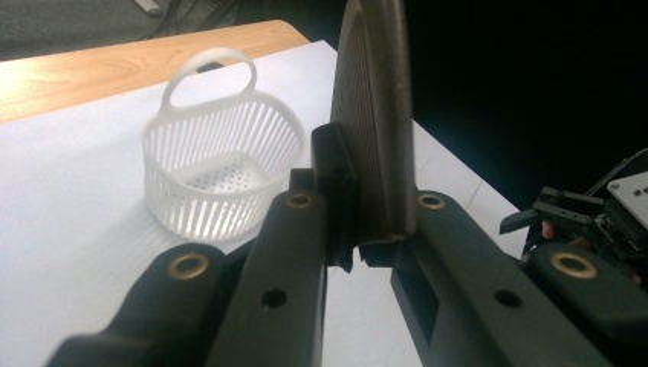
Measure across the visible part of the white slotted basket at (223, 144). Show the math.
Physical size ~ 15.0 cm
Edge pixels: (173, 230), (256, 80)
Size in pixels = sqrt((256 - 173)**2 + (230 - 80)**2) = 171 px
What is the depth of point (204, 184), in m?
0.337
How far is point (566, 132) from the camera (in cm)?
72.6
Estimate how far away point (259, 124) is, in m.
0.340
